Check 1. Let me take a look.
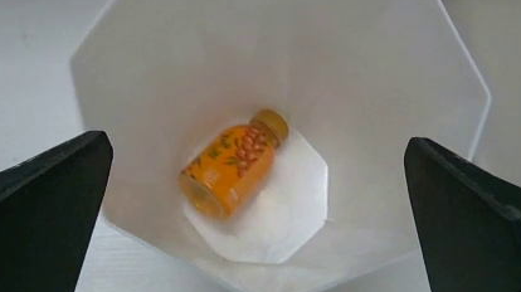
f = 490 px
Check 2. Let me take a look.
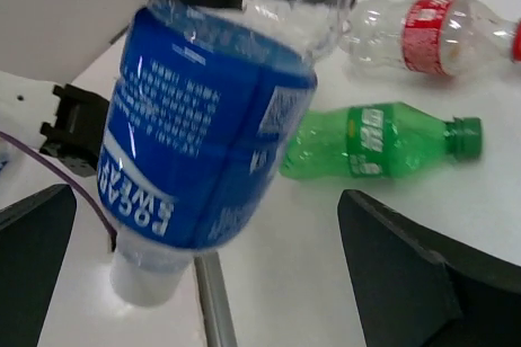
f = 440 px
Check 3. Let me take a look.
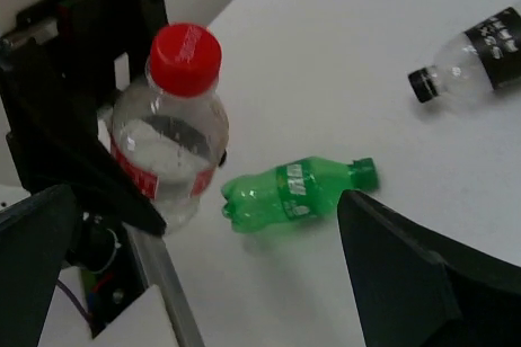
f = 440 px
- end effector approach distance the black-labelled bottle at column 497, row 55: 220 millimeters
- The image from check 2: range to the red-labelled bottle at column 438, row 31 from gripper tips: 275 millimeters
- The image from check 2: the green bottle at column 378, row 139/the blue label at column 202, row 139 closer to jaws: The blue label
